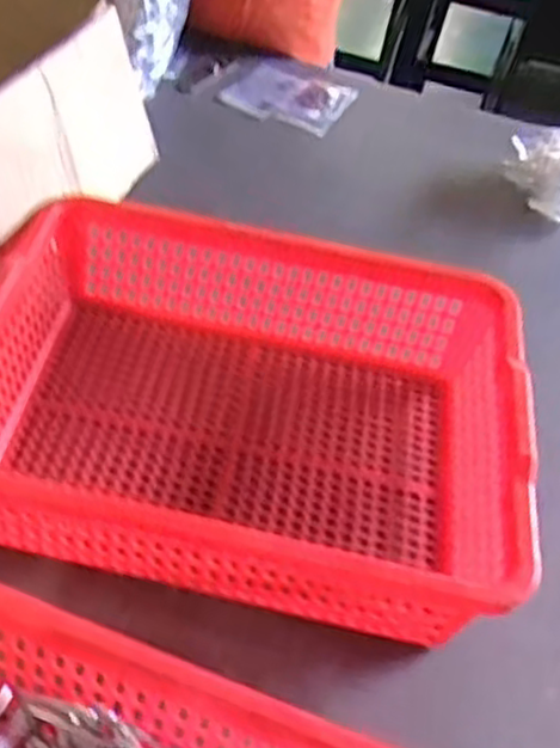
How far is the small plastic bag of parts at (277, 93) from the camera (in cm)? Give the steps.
Opposite edges: (225, 74), (346, 110)
True span: about 18.3 cm
Apparent span = sqrt((346 - 225)^2 + (110 - 74)^2) = 126 px
Focal length: about 900 px
Depth = focal length * true span / apparent span = 900 * 18.3 / 126 = 130.7 cm
